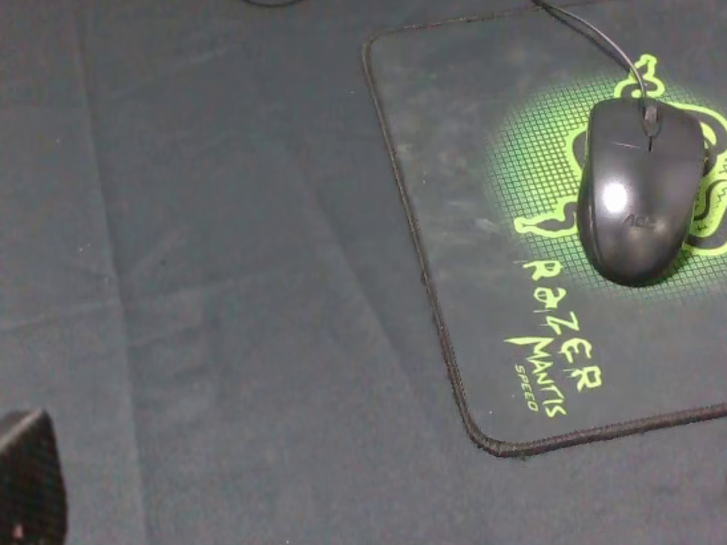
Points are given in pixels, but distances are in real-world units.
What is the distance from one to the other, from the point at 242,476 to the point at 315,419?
1.58 inches

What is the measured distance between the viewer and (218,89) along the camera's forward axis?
47.4cm

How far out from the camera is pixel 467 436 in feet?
1.182

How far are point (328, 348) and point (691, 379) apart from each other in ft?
0.547

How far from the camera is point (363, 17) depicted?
1.651 feet

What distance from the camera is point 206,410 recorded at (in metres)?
0.369

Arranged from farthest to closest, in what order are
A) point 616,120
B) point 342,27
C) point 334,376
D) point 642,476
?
point 342,27 → point 616,120 → point 334,376 → point 642,476

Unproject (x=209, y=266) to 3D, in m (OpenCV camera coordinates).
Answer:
(-0.078, -0.003, 0.410)

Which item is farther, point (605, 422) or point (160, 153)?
point (160, 153)

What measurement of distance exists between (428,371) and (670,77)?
0.763 feet

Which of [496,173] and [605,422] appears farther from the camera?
[496,173]

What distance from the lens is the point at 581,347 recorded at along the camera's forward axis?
380 mm

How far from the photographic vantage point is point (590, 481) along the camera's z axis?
34.9cm

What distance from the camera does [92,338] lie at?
38.9cm

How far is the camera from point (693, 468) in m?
0.351

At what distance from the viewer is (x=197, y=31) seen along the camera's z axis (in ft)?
1.641

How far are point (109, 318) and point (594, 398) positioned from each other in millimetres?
232

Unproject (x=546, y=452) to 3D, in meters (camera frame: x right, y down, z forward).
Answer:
(0.080, 0.079, 0.356)

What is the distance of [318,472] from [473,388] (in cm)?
8.0

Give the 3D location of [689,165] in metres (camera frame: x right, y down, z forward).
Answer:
(0.157, -0.052, 0.392)

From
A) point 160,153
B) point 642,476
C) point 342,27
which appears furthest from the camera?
point 342,27

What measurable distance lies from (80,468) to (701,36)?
415mm

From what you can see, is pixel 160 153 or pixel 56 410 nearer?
pixel 56 410
